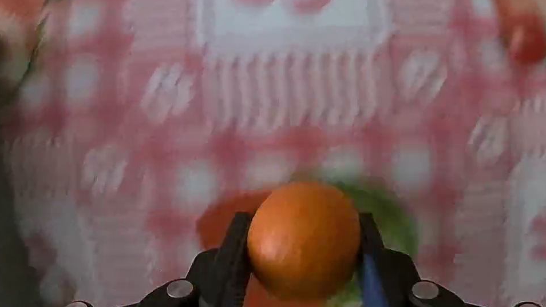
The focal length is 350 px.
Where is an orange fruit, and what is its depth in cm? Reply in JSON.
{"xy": [304, 232], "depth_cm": 9.0}
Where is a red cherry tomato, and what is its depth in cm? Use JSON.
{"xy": [529, 47], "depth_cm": 13.9}
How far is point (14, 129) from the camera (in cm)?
12.0
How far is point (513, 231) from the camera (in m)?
0.137
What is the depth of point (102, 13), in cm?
12.4
